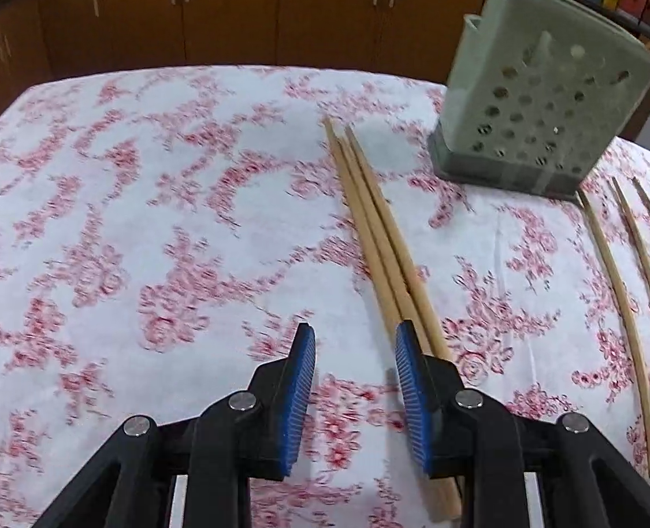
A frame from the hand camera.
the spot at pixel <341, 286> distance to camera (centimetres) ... 17.9
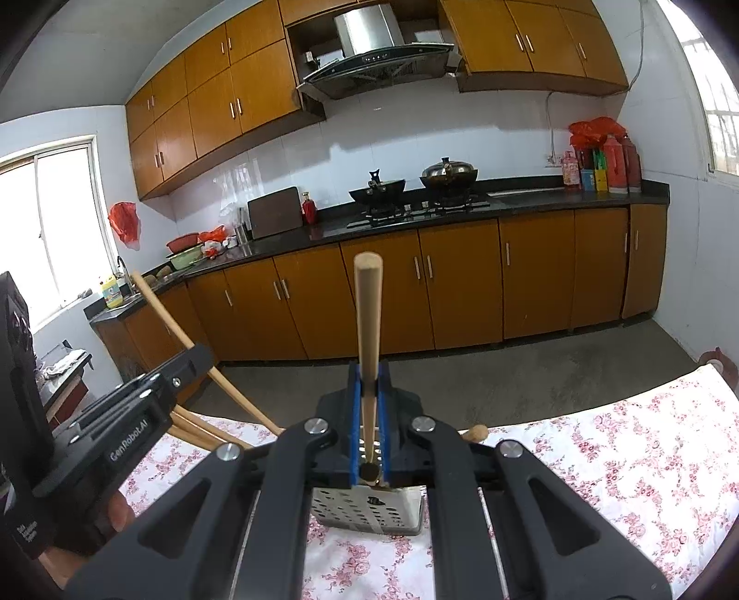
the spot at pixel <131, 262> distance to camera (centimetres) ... 166.3
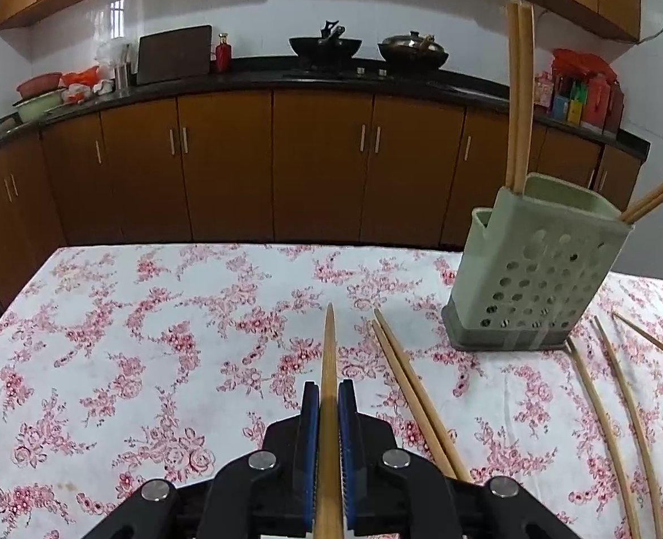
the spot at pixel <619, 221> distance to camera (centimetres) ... 19.9
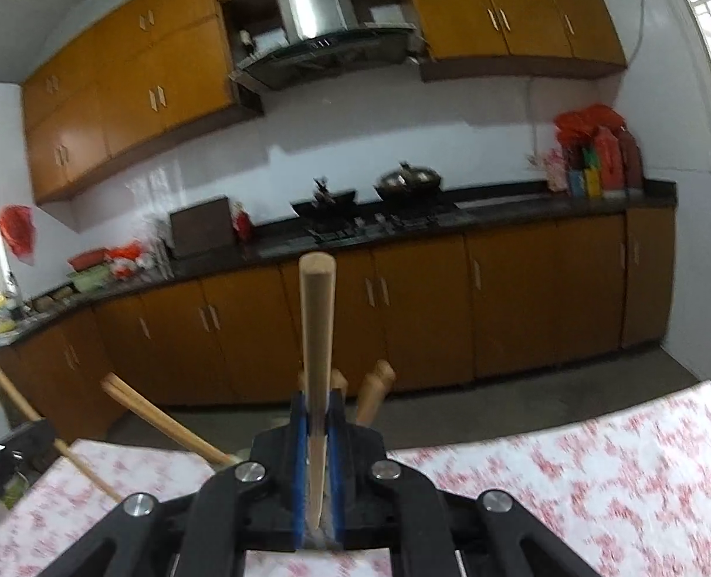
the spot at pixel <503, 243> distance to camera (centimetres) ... 136.8
